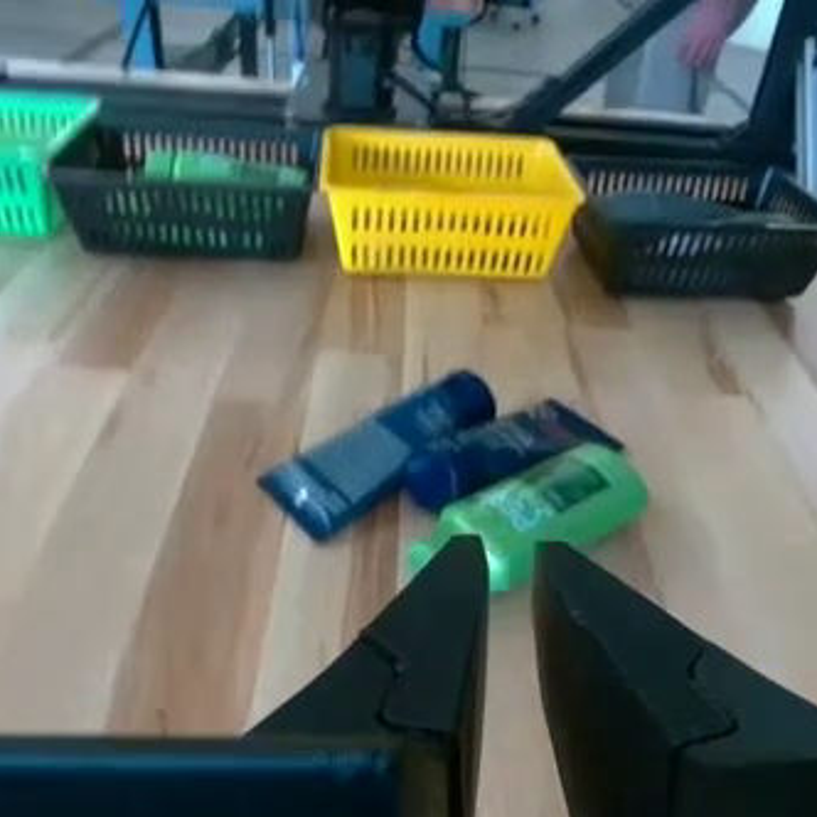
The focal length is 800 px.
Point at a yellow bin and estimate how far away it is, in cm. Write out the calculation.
Position in the image: (456, 200)
Edges: (329, 198), (578, 207)
Span in the image = √((578 - 329)² + (207 - 198)²) = 249 px
True span ≈ 14.3 cm
Depth = focal length × true span / span in the image = 800 × 14.3 / 249 = 45.9 cm
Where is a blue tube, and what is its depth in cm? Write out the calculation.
Position in the image: (335, 481)
Edges: (286, 511), (491, 394)
Span in the image = √((491 - 286)² + (511 - 394)²) = 236 px
True span ≈ 10.2 cm
Depth = focal length × true span / span in the image = 800 × 10.2 / 236 = 34.6 cm
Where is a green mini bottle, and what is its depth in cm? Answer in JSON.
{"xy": [574, 495], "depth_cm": 30.3}
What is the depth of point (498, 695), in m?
0.26
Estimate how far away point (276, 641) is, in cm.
26.7
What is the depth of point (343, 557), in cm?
30.0
